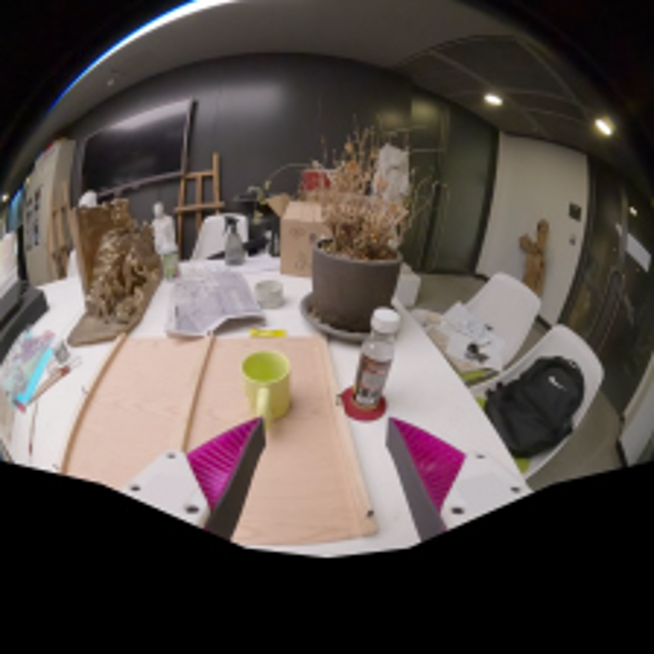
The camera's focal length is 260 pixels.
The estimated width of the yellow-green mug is 6.3 centimeters.
